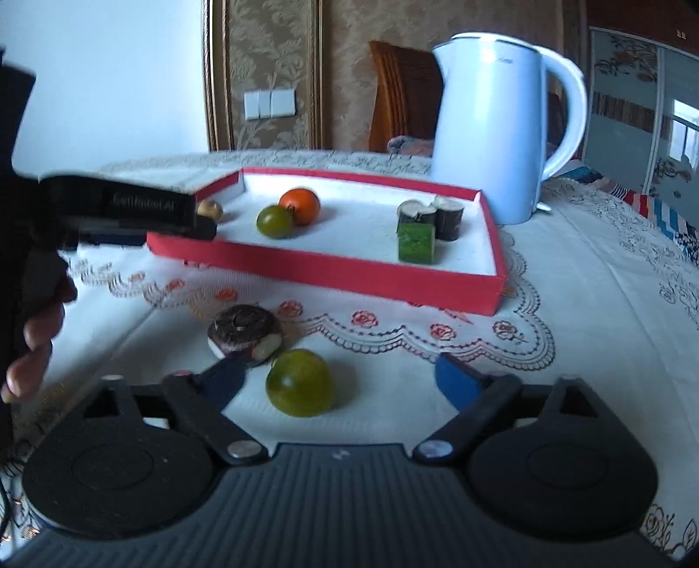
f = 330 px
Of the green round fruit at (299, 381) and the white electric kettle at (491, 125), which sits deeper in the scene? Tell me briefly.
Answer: I think the white electric kettle.
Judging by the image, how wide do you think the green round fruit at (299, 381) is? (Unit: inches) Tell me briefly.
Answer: The green round fruit at (299, 381): about 1.3 in.
